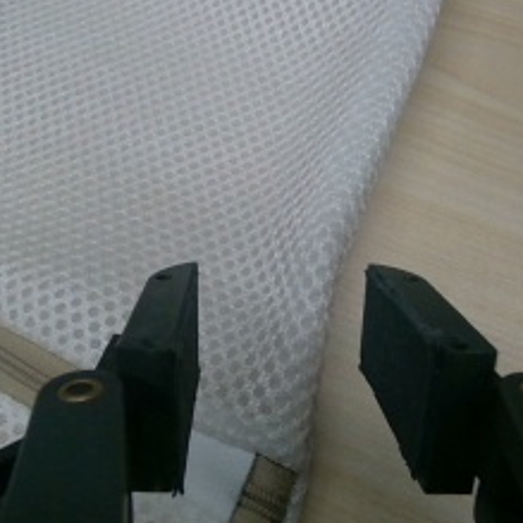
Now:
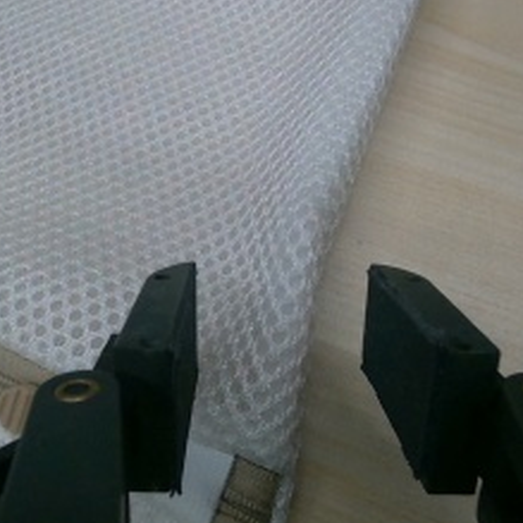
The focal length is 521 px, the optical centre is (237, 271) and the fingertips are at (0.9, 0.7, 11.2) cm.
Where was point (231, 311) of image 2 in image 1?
[254, 322]
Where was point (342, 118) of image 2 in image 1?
[358, 152]
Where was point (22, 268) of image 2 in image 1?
[45, 269]
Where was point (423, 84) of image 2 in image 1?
[429, 124]
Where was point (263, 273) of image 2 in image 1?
[285, 289]
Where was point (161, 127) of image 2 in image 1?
[188, 151]
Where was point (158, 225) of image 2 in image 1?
[185, 241]
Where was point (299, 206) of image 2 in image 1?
[319, 230]
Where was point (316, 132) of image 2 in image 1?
[333, 163]
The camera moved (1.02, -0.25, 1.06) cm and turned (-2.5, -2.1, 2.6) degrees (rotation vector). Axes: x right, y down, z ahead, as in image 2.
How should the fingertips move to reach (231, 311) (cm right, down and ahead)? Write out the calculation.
Same point in image 1: (254, 322)
Lens distortion: small
With the camera's turn undone = (254, 322) rotated by (2.5, 2.1, -2.6) degrees = (275, 298)
Parallax in x = 275 - 231 = 44 px
Pixels from centre = 275 - 237 = 38 px
Depth = (focal length * move right - pixels from centre * move ahead) / parallax = (521 * 1.02 - 38 * 1.06) / 44 = (531.42 - 40.28) / 44 = 491.14 / 44 = 11.2 cm
Right of the camera = (x - centre x) * depth / focal length = (231 - 237) * 11.2 / 521 = -0.1 cm
Down from the camera = (y - centre y) * depth / focal length = (311 - 271) * 11.2 / 521 = 0.9 cm
From the fingertips = (right, down, depth) - fingertips = (-0.1, 0.9, 11.2) - (0.9, 0.7, 11.2) = (-1.0, 0.2, 0.0) cm
Would the fingertips close on that exact spot? yes
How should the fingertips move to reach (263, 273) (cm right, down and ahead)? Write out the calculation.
Same point in image 1: (285, 289)
Lens distortion: small
With the camera's turn undone = (285, 289) rotated by (2.5, 2.1, -2.6) degrees = (305, 264)
Parallax in x = 305 - 263 = 42 px
Pixels from centre = 305 - 237 = 68 px
Depth = (focal length * move right - pixels from centre * move ahead) / parallax = (521 * 1.02 - 68 * 1.06) / 42 = (531.42 - 72.08) / 42 = 459.34 / 42 = 10.9 cm
Right of the camera = (x - centre x) * depth / focal length = (263 - 237) * 10.9 / 521 = 0.5 cm
Down from the camera = (y - centre y) * depth / focal length = (273 - 271) * 10.9 / 521 = 0.0 cm
From the fingertips = (right, down, depth) - fingertips = (0.5, 0.0, 10.9) - (0.9, 0.7, 11.2) = (-0.4, -0.7, -0.3) cm
Would the fingertips close on that exact spot? yes
